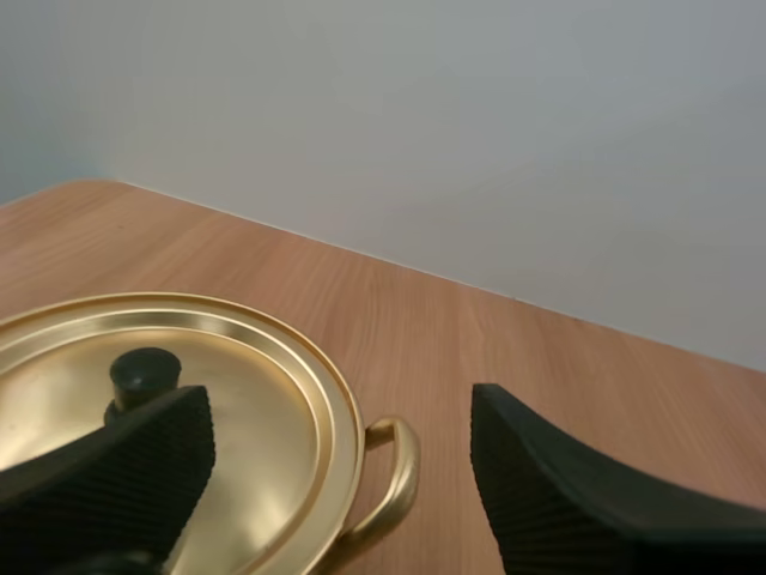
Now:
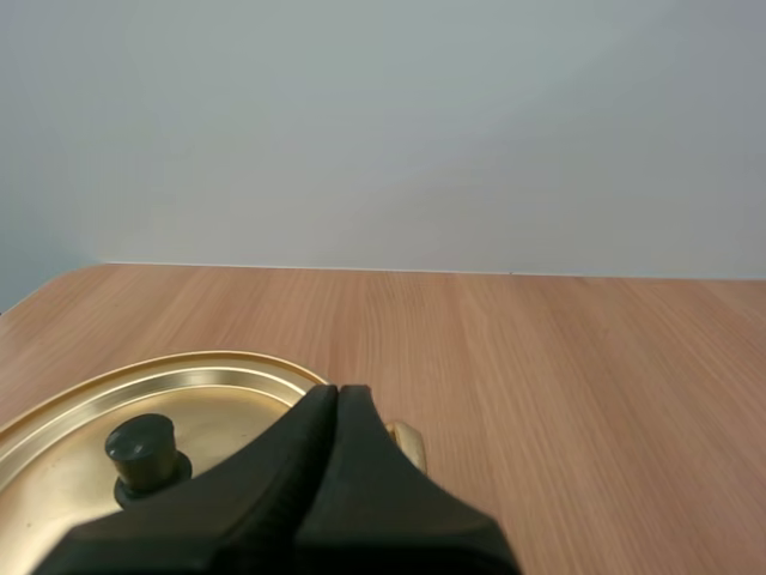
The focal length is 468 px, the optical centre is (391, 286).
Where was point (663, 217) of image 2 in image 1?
[673, 284]
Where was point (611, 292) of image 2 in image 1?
[604, 342]
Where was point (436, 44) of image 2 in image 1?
[507, 58]
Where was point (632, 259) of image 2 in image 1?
[632, 316]
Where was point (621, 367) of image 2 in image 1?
[601, 416]
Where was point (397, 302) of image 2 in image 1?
[400, 298]
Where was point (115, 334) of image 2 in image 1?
[115, 256]
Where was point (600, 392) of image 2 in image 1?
[576, 435]
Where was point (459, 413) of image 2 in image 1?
[438, 422]
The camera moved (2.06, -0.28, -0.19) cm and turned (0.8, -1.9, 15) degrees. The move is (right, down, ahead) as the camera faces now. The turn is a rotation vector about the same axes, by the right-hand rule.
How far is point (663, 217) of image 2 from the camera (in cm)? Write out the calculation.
Match in image 1: (673, 284)
Lens distortion: small
With the camera's turn undone = (673, 284) rotated by (-0.8, 1.9, -15) degrees = (685, 214)
Shift in x = 685 - 663 = 22 px
Pixels from centre = 685 - 391 = 294 px
Depth = (focal length * move right - pixels from centre * move ahead) / shift = (468 * 2.06 - 294 * (-0.19)) / 22 = (964.08 - (-55.86)) / 22 = 1019.94 / 22 = 46.4 cm
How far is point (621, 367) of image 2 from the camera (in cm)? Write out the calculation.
Match in image 1: (601, 416)
Lens distortion: small
With the camera's turn undone = (601, 416) rotated by (-0.8, 1.9, -15) degrees = (649, 363)
Shift in x = 649 - 621 = 28 px
Pixels from centre = 649 - 391 = 258 px
Depth = (focal length * move right - pixels from centre * move ahead) / shift = (468 * 2.06 - 258 * (-0.19)) / 28 = (964.08 - (-49.02)) / 28 = 1013.1 / 28 = 36.2 cm
